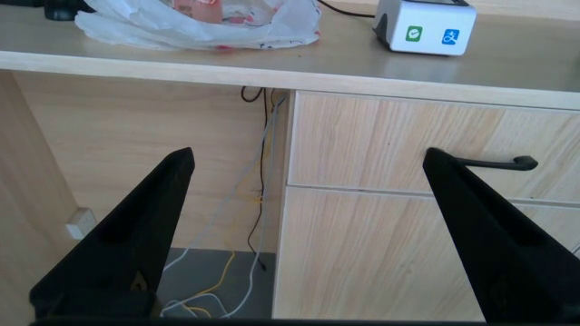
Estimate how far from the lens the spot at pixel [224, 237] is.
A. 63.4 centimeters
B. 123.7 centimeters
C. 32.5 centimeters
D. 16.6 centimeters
B
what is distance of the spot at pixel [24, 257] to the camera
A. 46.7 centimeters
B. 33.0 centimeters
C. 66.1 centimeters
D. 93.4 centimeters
D
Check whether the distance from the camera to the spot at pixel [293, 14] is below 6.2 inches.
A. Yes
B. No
B
